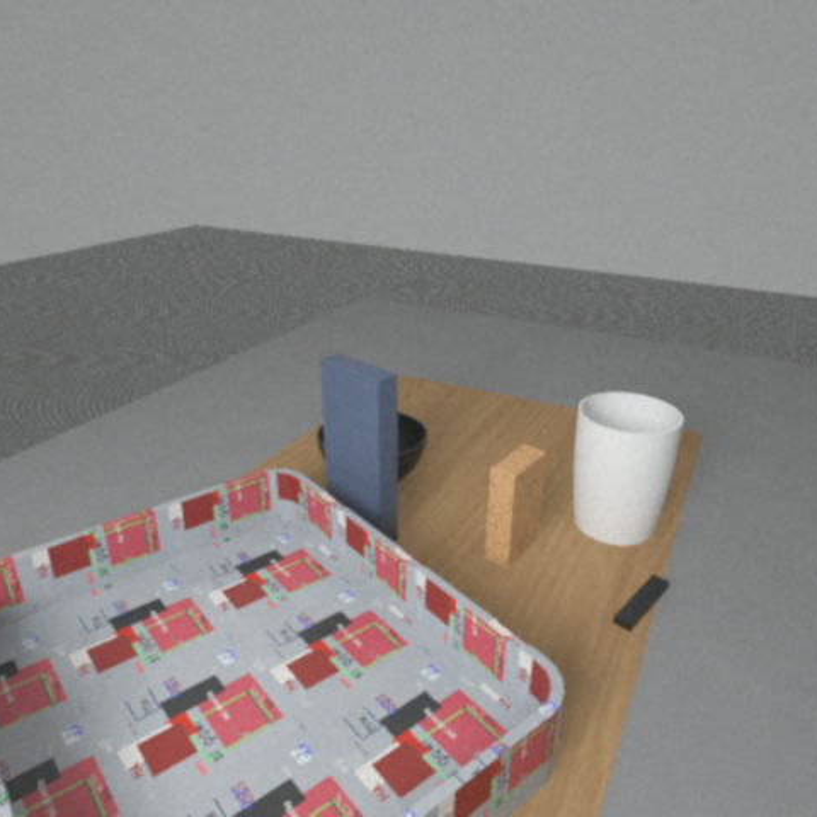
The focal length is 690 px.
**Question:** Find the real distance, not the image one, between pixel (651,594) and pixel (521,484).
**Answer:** 12.0cm

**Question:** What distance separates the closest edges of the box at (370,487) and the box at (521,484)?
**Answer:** 7.2cm

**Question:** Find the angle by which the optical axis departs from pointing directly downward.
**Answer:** 66°

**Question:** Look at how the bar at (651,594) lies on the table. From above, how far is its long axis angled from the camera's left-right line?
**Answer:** 47°

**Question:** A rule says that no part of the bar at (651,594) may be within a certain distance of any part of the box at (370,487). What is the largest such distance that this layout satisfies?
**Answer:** 17.7cm

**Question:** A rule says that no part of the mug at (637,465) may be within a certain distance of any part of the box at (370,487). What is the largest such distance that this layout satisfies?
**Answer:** 14.5cm

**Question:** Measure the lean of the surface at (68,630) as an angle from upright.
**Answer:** 90°

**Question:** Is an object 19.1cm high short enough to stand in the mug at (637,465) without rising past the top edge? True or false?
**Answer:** False

